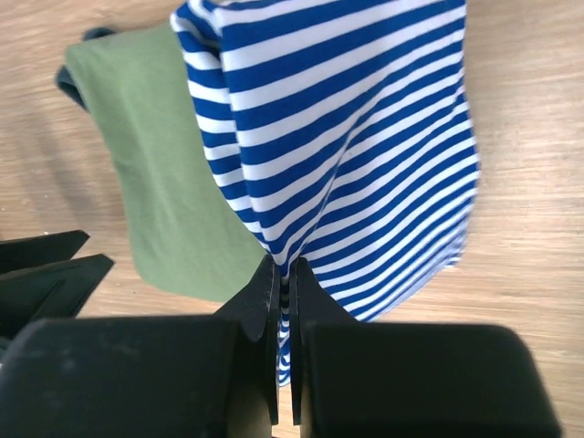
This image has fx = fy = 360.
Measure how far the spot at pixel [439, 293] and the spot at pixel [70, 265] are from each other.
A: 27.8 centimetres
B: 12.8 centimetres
A
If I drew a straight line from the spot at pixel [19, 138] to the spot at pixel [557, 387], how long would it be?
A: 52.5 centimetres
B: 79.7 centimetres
A
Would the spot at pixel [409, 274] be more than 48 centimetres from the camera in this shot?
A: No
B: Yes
A
